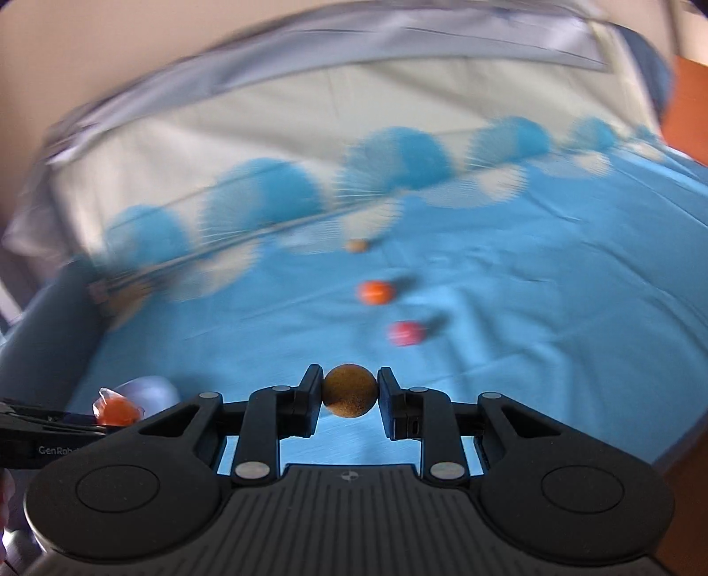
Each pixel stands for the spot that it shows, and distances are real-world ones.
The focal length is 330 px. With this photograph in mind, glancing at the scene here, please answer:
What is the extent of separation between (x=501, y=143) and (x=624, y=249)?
1.291 feet

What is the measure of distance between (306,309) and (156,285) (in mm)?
443

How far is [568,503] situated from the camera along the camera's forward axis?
0.134ft

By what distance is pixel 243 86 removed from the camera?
0.548 metres

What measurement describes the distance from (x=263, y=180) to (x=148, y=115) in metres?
0.313

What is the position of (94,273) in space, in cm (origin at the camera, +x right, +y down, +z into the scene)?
(-63.3, -5.9, 63.9)

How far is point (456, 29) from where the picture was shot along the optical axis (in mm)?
524

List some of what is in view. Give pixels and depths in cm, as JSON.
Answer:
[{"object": "brown round fruit", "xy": [350, 390], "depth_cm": 12.6}]

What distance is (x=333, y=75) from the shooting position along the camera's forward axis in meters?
0.563

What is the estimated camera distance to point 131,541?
0.105 feet

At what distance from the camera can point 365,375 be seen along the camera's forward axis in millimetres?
130

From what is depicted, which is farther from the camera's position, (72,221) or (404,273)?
(72,221)

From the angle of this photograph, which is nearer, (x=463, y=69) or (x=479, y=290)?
(x=479, y=290)

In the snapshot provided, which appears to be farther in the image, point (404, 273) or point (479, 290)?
point (404, 273)

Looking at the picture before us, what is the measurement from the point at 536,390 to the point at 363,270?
1.051 feet

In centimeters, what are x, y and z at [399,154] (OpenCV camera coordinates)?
(10.3, -30.1, 65.0)

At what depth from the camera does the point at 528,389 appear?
0.291 meters

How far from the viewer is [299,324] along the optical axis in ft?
1.539
